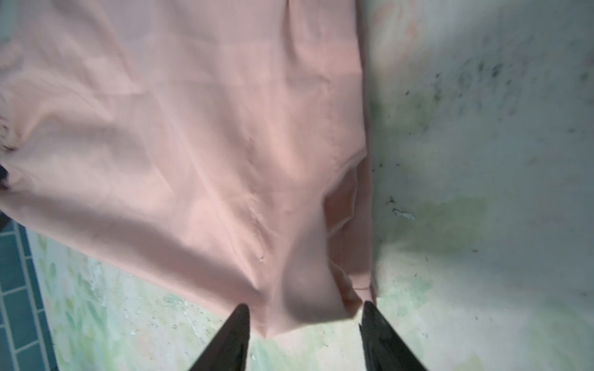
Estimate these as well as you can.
Compute the depth of the surface at <481, 301> in camera coordinates. Give it in metres. Leave out the unit.
=> 0.102
I need to know: is the surface at <458, 212> nearer the camera than the surface at <154, 247> is?
=> yes
Judging from the image, how far is the surface at <299, 104> from the surface at <82, 238>? Give it in metres. Leave out the unit.
=> 0.232
Depth to the surface at <178, 196>, please. Give it in metres. Leave out the unit.
=> 0.168
The surface at <82, 238>: how much farther than the surface at <181, 129>? Give it in metres. Leave out the unit.
=> 0.064
